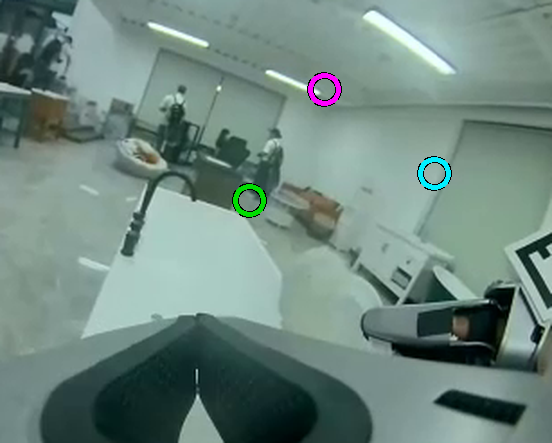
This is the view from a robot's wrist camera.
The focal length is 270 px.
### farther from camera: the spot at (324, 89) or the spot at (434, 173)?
the spot at (324, 89)

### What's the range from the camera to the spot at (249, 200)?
530 centimeters

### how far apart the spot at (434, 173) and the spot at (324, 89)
279 centimeters

